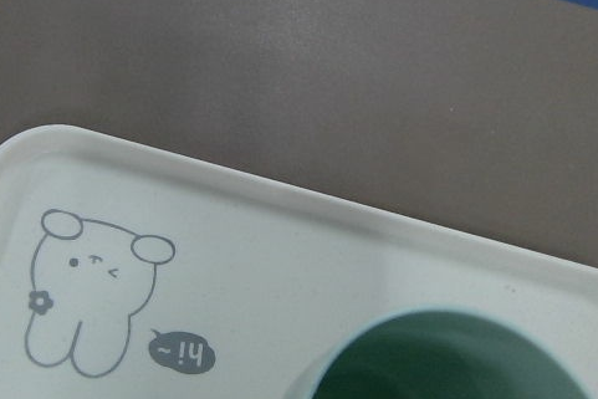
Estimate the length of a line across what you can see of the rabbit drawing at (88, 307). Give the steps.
Physical span ≈ 6.1 cm
Endpoints: (73, 366), (111, 223)
Apparent span = √((111 − 73)² + (366 − 223)²) = 148 px
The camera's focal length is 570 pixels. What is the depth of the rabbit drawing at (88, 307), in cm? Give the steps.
Depth = focal length × physical span ÷ apparent span = 570 × 6.1 ÷ 148 = 23.5 cm
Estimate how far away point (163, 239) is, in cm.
25.7
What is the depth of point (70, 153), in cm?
26.1
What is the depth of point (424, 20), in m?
0.301
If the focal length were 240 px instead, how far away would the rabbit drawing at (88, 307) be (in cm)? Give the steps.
Depth = focal length × physical span ÷ apparent span = 240 × 6.1 ÷ 148 = 9.9 cm
